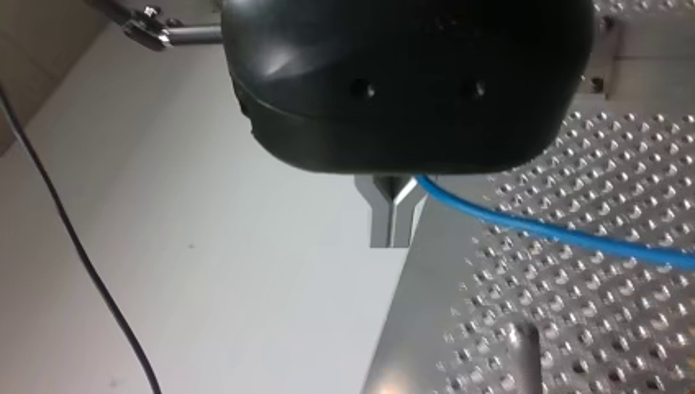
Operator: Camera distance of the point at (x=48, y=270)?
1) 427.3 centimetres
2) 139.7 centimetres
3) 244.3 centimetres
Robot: 2
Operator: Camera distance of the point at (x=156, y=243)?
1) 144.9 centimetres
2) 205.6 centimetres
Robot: 1
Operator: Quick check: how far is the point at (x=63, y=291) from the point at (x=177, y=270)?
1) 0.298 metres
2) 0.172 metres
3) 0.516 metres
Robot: 1
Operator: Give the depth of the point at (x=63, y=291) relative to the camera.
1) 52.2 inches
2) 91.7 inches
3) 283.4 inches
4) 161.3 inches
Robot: 1
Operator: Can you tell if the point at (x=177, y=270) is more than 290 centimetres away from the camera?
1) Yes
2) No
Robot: 2
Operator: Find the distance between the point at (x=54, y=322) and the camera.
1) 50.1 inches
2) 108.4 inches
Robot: 1
